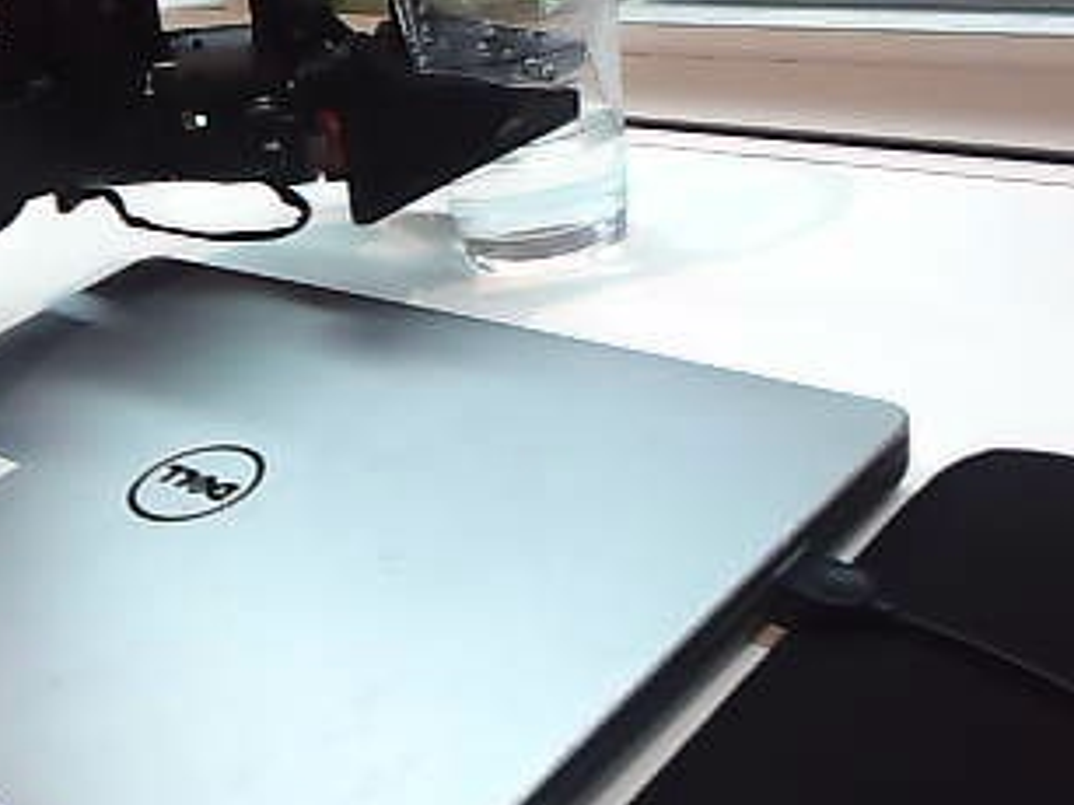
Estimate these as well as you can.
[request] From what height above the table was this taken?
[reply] About 23.6 centimeters
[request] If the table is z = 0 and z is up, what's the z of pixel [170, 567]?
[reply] About 1.9 centimeters
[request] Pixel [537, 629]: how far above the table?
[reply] About 1.8 centimeters
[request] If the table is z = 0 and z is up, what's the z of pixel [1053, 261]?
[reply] About 0.0 centimeters
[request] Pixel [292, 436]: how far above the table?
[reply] About 1.9 centimeters
